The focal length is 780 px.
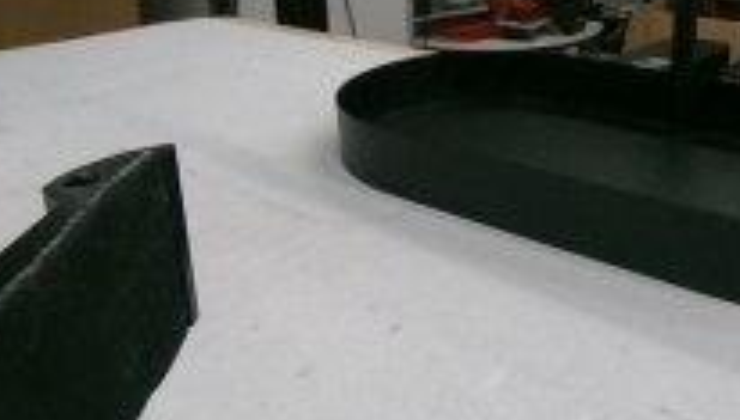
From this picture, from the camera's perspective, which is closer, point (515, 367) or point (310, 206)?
point (515, 367)

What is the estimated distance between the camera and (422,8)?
3.098 meters

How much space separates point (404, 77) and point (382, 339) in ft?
0.759

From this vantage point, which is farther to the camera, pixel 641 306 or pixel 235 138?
pixel 235 138

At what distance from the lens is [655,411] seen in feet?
0.656

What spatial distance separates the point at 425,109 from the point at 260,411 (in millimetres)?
265

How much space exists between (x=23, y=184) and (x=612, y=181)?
0.269 m

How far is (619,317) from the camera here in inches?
9.46

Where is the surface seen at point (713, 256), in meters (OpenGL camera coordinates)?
(0.110, -0.015, -0.242)

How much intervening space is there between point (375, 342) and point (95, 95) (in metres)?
0.353

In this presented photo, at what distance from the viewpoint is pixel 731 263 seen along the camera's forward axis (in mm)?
239

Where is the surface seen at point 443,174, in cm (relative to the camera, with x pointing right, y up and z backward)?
(3.0, 1.5, -31.5)

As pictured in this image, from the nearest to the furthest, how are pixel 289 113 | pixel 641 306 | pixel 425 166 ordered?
pixel 641 306, pixel 425 166, pixel 289 113

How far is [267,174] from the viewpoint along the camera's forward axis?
375 mm

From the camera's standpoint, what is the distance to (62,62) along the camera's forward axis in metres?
0.617

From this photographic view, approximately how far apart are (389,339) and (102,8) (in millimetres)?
2000

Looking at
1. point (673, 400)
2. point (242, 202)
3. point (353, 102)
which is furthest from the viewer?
point (353, 102)

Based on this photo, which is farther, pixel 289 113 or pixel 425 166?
pixel 289 113

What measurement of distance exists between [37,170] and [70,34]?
69.91 inches

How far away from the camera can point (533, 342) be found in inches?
9.16

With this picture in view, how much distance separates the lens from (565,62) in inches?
16.79

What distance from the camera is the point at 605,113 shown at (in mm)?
412

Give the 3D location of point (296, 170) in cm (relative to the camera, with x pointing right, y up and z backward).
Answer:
(-3.3, 1.9, -37.6)
